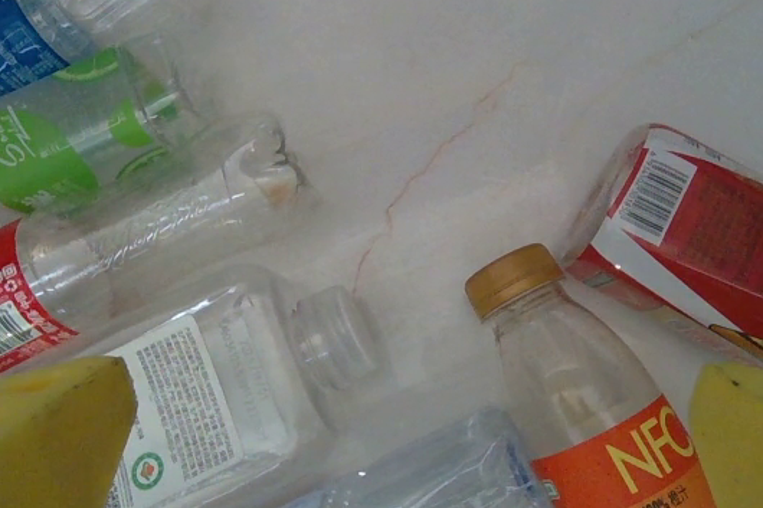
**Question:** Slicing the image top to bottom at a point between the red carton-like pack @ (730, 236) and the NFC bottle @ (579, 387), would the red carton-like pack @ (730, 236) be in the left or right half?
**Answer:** Right

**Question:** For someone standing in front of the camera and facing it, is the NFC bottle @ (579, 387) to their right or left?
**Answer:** Left

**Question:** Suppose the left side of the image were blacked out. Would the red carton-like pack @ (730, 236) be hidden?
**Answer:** No

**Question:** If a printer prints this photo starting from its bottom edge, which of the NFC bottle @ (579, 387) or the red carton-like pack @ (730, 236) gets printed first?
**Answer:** The NFC bottle

